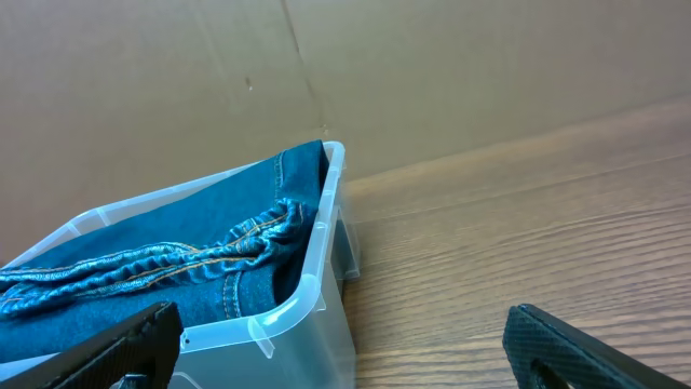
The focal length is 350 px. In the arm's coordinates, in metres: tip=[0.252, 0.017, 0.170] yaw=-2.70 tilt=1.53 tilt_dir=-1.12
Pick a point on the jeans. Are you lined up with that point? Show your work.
Jeans: at (163, 271)
Spot straight below the gripper: below the picture
Error right in the picture ≈ -0.149 m
Error up in the picture ≈ 0.126 m
Picture right, in the arm's axes = (cos(yaw), sin(yaw)) = (cos(-2.70), sin(-2.70)) = (-0.904, -0.427)
Picture up, in the arm's axes = (-sin(yaw), cos(yaw)) = (0.427, -0.904)
Move = error right × picture right + error up × picture up = -0.149 × (-0.904, -0.427) + 0.126 × (0.427, -0.904) = (0.188, -0.050) m
New position = tip + move = (0.252, 0.017) + (0.188, -0.050) = (0.440, -0.033) m
Distance to move = √(0.188² + (-0.050)²) = 0.195 m
Lined up (within 0.02 m)? 0.195 ≥ 0.02, so no
